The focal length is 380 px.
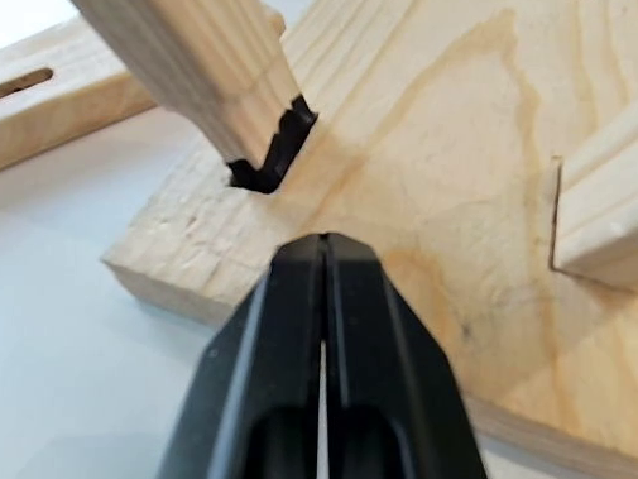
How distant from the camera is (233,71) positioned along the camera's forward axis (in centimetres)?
8.7

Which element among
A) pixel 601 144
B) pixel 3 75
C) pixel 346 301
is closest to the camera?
pixel 346 301

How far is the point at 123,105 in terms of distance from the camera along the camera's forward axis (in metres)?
0.158

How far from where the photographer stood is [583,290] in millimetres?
93

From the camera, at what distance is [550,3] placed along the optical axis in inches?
6.04

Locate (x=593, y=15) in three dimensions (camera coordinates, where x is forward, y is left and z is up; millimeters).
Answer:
(148, -106, 87)

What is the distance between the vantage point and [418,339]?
6.6 cm

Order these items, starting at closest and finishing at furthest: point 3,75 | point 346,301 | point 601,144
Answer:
point 346,301 → point 601,144 → point 3,75

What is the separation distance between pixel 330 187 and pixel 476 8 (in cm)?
10.7

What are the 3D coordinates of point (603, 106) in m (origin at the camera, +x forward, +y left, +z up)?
(0.124, -0.091, 0.043)

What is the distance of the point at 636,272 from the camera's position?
0.276 ft

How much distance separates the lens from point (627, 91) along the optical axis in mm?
127

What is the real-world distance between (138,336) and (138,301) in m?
0.012

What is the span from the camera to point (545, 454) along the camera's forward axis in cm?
9.1

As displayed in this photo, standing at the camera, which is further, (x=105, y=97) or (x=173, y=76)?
(x=105, y=97)

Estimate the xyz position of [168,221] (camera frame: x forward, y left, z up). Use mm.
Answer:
(112, 44, 5)

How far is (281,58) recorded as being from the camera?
0.105 m

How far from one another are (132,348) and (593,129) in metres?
0.151

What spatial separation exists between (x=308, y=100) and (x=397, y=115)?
0.105 ft

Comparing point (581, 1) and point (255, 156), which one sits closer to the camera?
point (255, 156)

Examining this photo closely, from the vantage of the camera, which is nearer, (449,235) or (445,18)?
(449,235)

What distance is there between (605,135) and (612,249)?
31mm

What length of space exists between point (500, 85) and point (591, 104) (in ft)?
0.093
